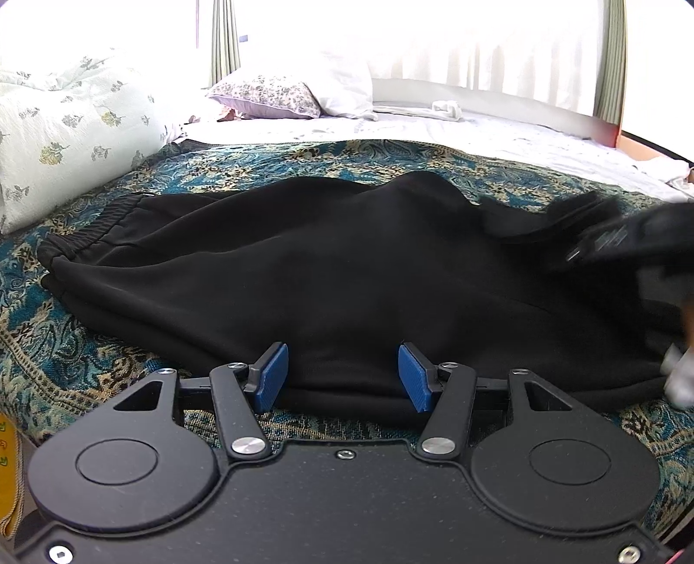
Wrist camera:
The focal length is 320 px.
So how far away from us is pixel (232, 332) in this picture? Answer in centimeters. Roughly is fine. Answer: approx. 17cm
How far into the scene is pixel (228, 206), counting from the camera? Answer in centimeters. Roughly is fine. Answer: approx. 26cm
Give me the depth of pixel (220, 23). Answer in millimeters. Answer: approx. 1229mm
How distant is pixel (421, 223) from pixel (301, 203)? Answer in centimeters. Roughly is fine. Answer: approx. 10cm
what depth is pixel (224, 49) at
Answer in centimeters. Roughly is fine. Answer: approx. 132cm
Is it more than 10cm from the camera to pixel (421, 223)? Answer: yes
